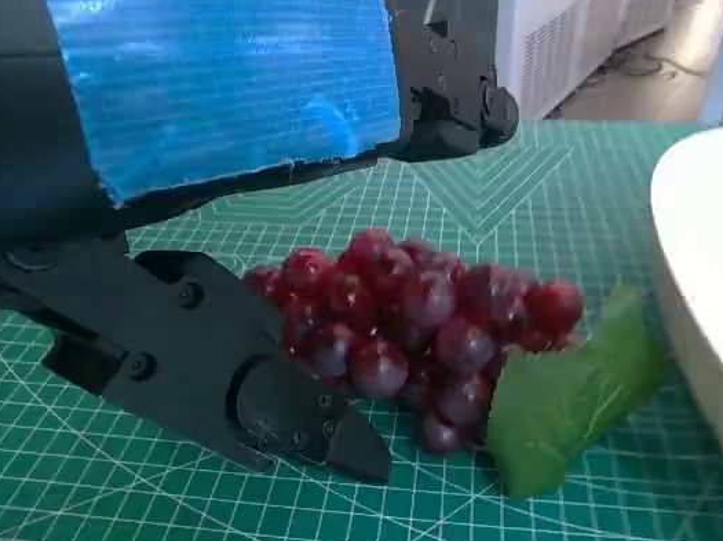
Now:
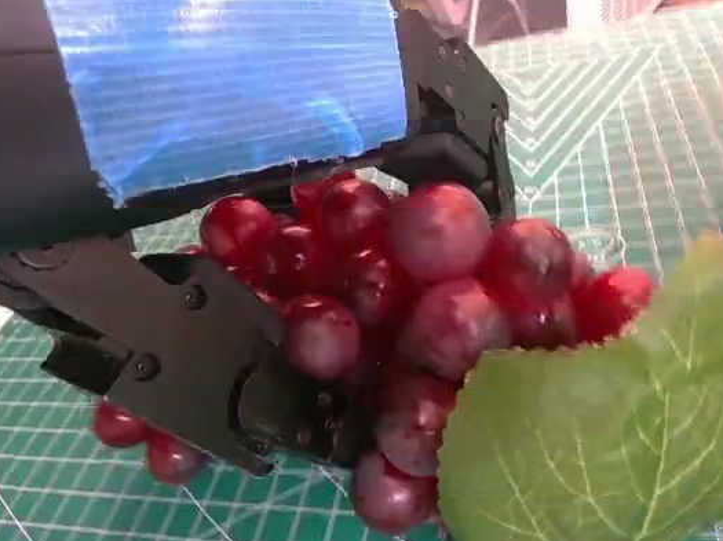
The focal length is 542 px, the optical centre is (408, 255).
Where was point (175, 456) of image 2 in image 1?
hidden
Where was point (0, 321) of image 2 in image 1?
hidden
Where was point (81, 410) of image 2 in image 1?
hidden
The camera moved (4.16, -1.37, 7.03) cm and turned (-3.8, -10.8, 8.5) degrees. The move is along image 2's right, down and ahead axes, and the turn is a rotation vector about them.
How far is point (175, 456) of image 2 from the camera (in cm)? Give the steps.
In image 1: hidden, so can't triangulate
Depth ~ 14.9 cm
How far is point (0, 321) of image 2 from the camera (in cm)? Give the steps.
In image 1: hidden, so can't triangulate
Depth ~ 26.0 cm
